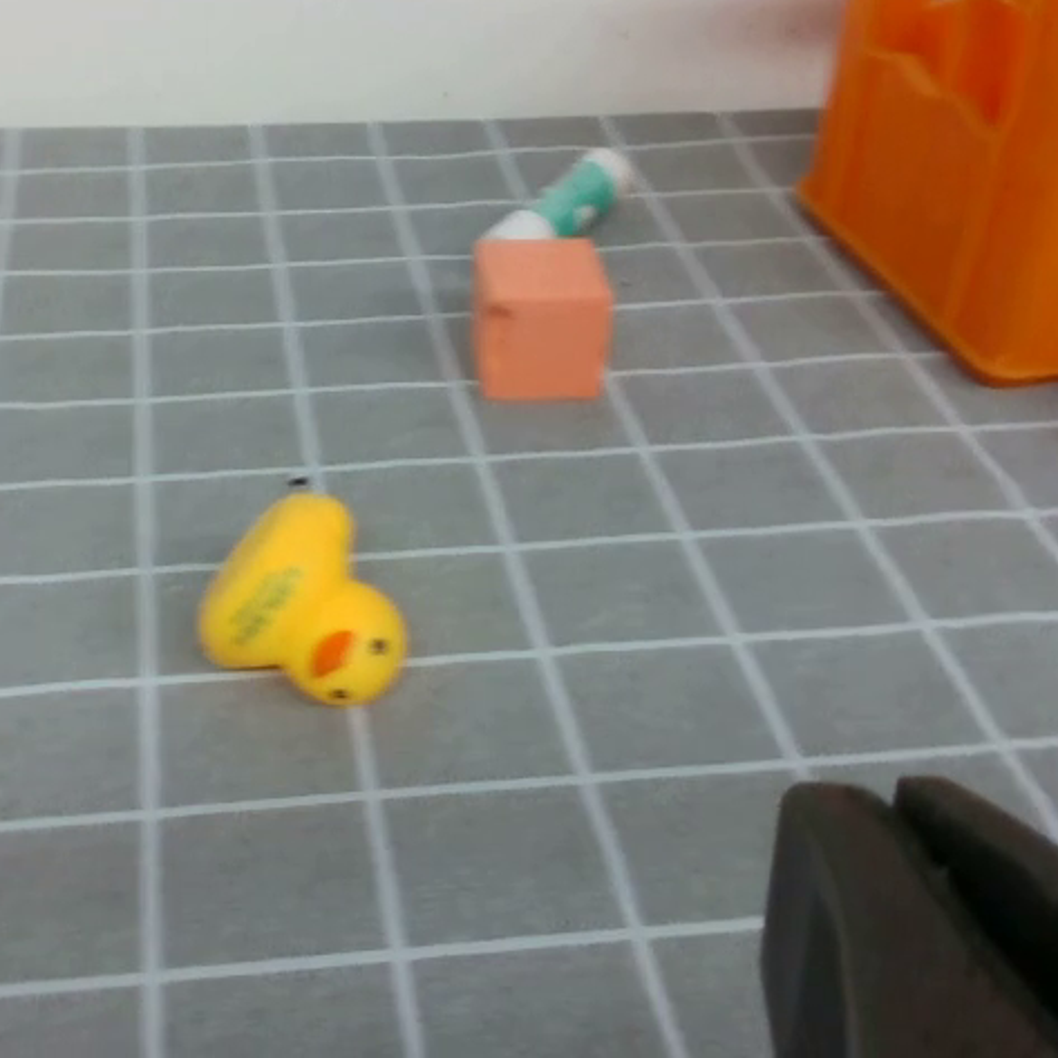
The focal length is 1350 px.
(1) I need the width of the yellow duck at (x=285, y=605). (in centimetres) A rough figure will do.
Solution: 5 cm
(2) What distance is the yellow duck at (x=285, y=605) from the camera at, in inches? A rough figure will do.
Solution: 12 in
